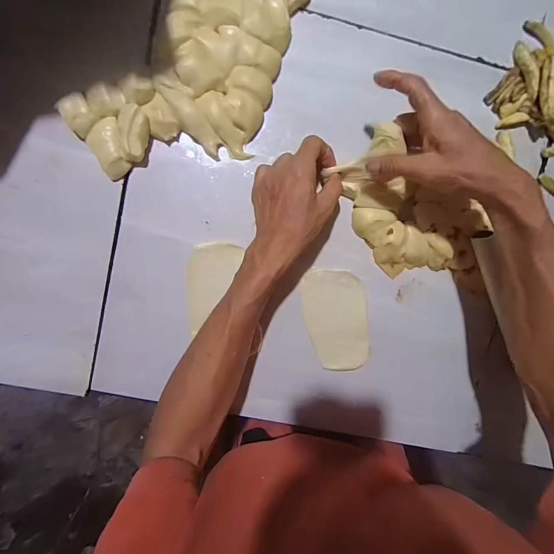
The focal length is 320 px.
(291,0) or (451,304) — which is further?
(451,304)

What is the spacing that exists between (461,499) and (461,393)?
0.438 ft

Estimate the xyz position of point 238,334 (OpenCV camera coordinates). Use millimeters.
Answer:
(-38, 57, 312)

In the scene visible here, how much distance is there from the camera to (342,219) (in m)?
0.40

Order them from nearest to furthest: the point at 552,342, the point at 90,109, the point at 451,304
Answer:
the point at 552,342 → the point at 90,109 → the point at 451,304

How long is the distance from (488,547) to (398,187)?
1.126 ft

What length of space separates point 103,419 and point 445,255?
90.1cm

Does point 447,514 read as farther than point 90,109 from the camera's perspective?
No

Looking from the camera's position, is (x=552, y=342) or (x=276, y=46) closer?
(x=552, y=342)

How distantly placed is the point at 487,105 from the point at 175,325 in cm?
49.8

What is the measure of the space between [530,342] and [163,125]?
0.43 m

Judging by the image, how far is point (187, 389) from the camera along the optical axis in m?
0.31

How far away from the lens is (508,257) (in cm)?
29.5

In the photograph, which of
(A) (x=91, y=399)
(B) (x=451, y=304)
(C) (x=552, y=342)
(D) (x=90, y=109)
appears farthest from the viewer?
(A) (x=91, y=399)

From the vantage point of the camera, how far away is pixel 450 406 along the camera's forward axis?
0.43m

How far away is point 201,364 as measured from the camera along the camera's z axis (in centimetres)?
31.0

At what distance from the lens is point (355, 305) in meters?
0.41

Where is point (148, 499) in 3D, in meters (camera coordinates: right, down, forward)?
(-0.102, 0.177, 0.255)

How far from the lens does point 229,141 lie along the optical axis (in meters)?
0.37

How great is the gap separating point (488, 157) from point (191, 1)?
0.34 meters

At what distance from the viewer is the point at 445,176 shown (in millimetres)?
290

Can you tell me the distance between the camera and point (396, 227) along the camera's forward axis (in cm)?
37.9

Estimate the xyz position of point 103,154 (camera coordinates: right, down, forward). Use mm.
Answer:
(-193, -137, 355)
